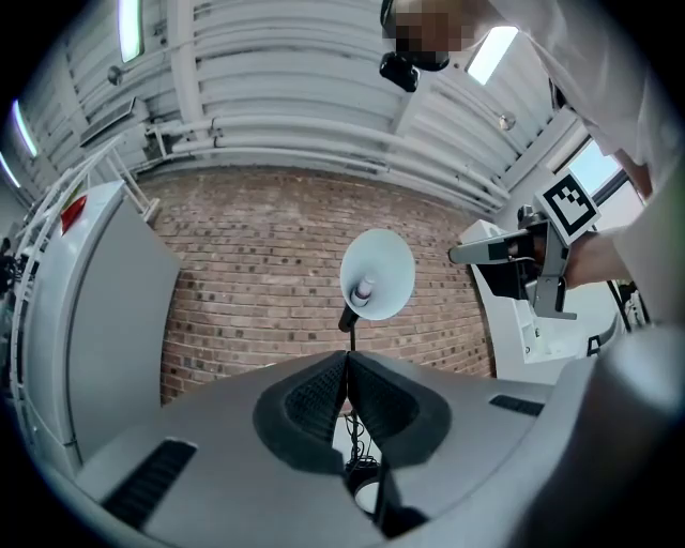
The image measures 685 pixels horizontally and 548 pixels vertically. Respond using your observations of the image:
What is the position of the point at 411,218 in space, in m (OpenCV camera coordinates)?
(0.593, -0.469, 1.324)

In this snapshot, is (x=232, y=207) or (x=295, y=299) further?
(x=232, y=207)

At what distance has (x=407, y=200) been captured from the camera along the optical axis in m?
1.43

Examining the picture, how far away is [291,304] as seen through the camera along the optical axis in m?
0.80

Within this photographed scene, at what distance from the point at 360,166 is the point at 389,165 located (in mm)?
272

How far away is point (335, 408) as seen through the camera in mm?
84

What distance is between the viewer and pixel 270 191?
109.2 centimetres

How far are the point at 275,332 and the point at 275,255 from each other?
1.415ft

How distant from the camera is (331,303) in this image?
2.803 ft

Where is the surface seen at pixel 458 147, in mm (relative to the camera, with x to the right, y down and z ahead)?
(1332, -1456, 1359)

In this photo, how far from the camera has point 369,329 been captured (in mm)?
843

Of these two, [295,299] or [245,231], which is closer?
[295,299]

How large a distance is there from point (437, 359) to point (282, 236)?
1.23 metres

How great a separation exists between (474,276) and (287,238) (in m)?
1.58

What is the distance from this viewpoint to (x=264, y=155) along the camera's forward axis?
1161 mm

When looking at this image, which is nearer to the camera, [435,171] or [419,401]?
[419,401]

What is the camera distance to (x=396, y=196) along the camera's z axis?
4.647 ft

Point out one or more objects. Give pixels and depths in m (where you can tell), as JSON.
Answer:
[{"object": "bulb", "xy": [364, 290], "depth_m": 0.316}, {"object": "ribbed white ceiling", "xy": [301, 97]}]
